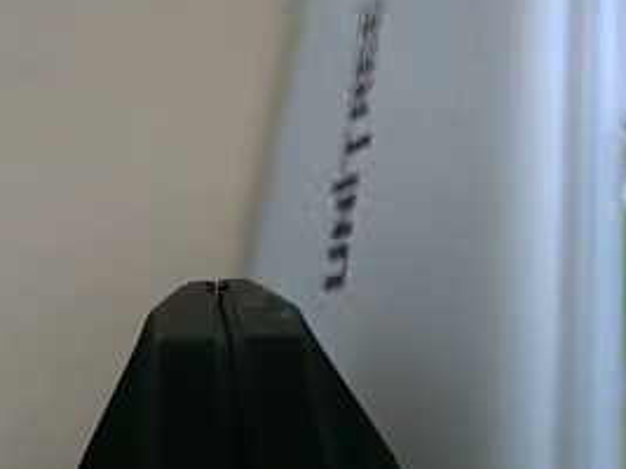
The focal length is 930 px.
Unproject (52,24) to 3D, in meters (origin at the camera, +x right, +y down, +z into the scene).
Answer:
(-0.071, -0.058, 0.249)

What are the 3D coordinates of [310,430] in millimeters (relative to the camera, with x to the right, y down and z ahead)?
(0, 18, 85)

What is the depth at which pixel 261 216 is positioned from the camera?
0.217 m

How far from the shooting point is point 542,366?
10.5 cm

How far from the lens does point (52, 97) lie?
9.34 inches

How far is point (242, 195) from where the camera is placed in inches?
8.67

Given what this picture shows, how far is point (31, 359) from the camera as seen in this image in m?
0.204

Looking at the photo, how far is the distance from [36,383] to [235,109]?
8.3 cm

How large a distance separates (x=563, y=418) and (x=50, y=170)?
159 millimetres

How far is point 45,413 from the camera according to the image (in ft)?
0.649

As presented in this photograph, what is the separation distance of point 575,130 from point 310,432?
54 mm

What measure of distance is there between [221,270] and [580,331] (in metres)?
0.115

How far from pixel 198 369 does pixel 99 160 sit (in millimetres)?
144

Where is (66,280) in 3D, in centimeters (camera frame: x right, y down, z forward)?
(-5.8, 1.1, 21.3)

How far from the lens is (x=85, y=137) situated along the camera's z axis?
0.231 metres

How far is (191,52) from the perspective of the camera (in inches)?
9.47

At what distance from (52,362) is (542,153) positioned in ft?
0.421

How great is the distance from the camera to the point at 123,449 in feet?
0.280
